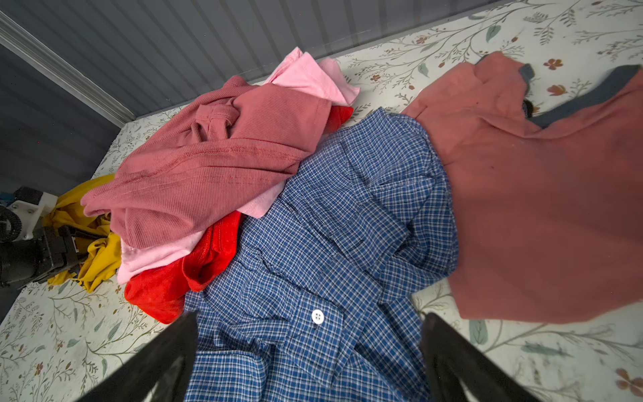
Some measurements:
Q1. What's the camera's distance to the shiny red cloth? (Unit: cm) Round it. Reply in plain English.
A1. The z-distance from the camera to the shiny red cloth is 27 cm.

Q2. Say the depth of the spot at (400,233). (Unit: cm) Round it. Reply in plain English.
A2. The spot at (400,233) has a depth from the camera of 21 cm.

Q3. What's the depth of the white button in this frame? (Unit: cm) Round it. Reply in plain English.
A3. The photo places the white button at a depth of 22 cm.

